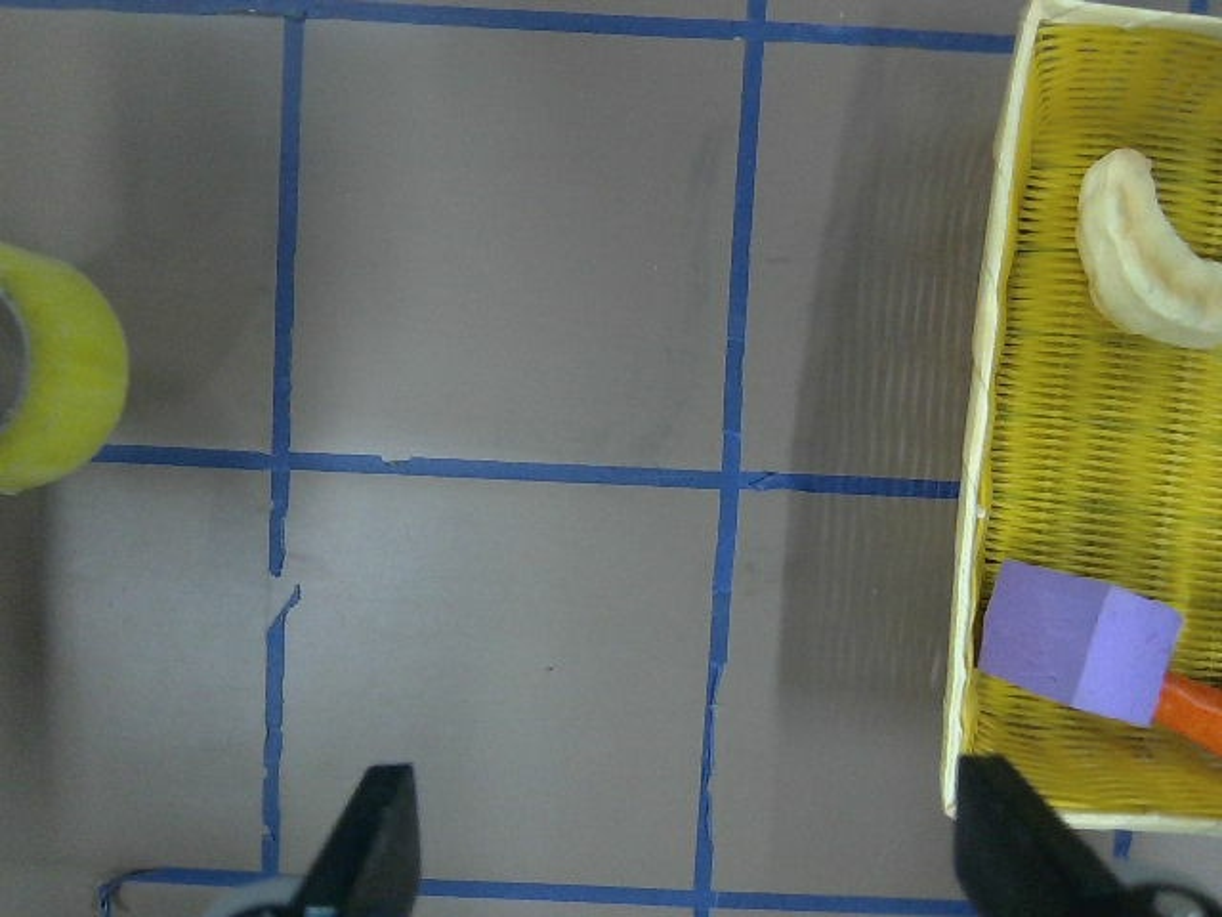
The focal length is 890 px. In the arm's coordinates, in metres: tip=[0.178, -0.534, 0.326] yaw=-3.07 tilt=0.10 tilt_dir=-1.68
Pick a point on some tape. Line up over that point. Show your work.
Tape: pixel (62, 335)
Where the gripper would land: (633, 562)
Gap right in the picture: about -0.238 m
Gap up in the picture: about 0.114 m
Picture right, in the arm's axes = (cos(yaw), sin(yaw)) = (cos(-3.07), sin(-3.07)) = (-0.997, -0.072)
Picture up, in the arm's axes = (-sin(yaw), cos(yaw)) = (0.072, -0.997)
Move = gap right * picture right + gap up * picture up = -0.238 * (-0.997, -0.072) + 0.114 * (0.072, -0.997) = (0.245, -0.097) m
Goal = tip + move = (0.178, -0.534) + (0.245, -0.097) = (0.423, -0.631) m
Distance to move = sqrt(0.245^2 + (-0.097)^2) = 0.264 m
Lined up already (within 0.02 m)? 0.264 >= 0.02, so no
